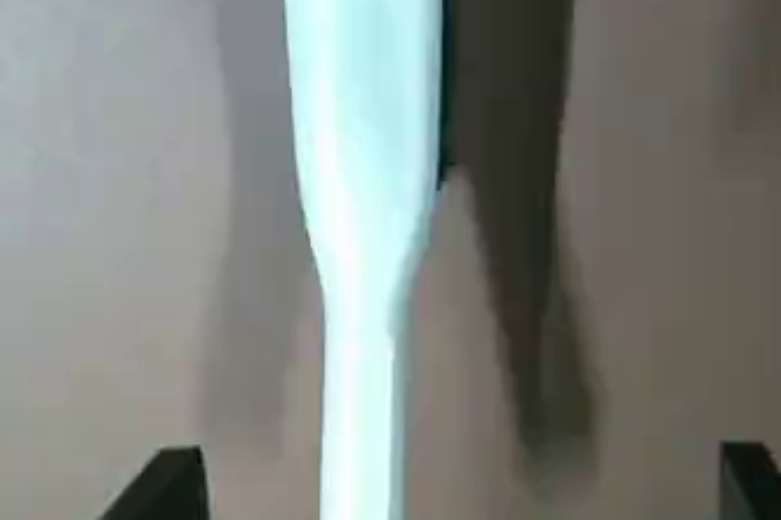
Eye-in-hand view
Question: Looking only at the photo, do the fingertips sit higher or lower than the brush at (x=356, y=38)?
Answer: Lower.

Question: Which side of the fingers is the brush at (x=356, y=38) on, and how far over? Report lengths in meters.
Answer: Left 0.033 m.

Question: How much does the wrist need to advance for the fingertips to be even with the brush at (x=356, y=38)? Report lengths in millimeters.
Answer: 81 mm.

